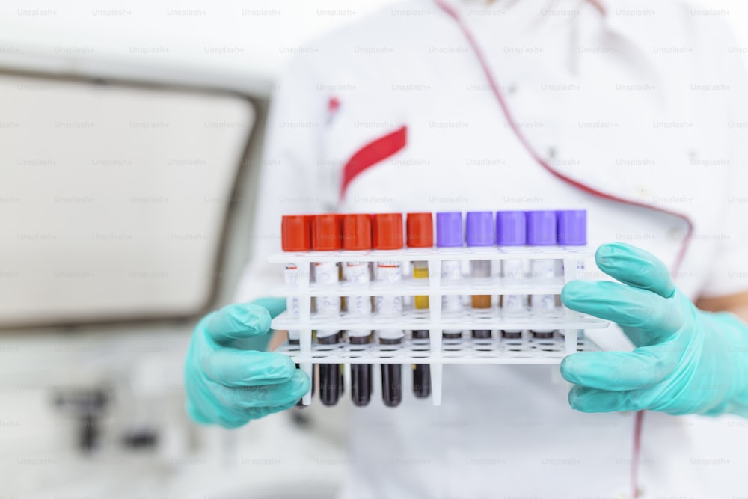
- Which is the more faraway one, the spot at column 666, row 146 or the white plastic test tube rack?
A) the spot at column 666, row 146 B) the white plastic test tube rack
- A
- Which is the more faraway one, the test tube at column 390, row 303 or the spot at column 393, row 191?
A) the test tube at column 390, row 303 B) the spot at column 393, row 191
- B
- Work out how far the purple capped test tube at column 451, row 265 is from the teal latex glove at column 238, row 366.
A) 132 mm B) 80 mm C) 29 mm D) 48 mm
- A
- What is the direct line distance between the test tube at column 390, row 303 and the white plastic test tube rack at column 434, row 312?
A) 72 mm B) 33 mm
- B
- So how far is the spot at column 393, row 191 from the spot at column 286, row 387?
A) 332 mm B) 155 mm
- B
